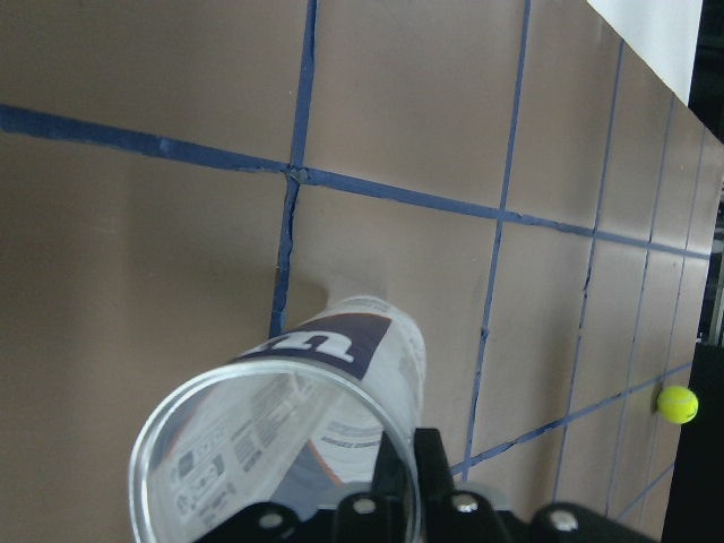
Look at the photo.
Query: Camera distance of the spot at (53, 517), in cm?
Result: 23.5cm
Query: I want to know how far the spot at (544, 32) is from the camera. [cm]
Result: 48.7cm
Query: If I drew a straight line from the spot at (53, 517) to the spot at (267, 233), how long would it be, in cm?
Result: 16.9cm
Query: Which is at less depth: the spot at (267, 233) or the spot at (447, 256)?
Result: the spot at (267, 233)
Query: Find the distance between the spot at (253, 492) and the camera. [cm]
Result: 19.1cm
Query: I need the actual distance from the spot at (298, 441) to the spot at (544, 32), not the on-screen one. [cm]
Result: 44.4cm
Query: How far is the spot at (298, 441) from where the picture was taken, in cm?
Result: 21.6cm
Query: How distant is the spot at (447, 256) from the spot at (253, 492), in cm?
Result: 27.5cm
